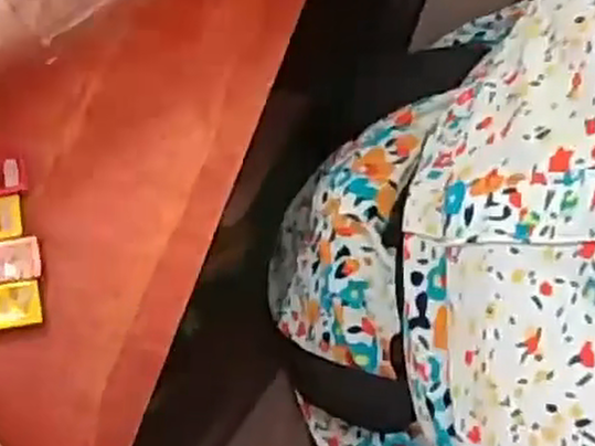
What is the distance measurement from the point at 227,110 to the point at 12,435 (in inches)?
6.08

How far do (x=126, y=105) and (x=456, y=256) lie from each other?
0.483 feet

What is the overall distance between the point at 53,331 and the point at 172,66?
0.12 meters

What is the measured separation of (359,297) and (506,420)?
0.422 feet

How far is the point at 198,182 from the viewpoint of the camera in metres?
0.33

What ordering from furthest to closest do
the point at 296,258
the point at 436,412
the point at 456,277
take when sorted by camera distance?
the point at 296,258 > the point at 436,412 > the point at 456,277

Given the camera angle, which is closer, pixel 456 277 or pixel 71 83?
pixel 456 277

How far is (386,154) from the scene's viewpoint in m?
0.38

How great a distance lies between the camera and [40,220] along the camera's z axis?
0.31m

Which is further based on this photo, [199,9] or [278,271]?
[278,271]

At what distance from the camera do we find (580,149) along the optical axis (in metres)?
0.24

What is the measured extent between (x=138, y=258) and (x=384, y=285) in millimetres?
114

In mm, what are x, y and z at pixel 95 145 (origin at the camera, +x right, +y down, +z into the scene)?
(-82, -32, 323)

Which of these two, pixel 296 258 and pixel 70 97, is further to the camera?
pixel 296 258

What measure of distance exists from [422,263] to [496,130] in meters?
0.06

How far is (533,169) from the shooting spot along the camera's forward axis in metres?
0.25

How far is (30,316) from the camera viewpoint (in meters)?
0.29

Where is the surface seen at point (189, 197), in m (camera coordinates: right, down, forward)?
(-0.044, -0.010, 0.323)

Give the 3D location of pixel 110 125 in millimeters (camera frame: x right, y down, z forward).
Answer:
(-77, -40, 327)

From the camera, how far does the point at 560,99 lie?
0.846ft

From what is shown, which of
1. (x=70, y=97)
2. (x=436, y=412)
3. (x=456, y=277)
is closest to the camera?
(x=456, y=277)

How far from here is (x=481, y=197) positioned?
0.26m

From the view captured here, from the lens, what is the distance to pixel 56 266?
0.31m
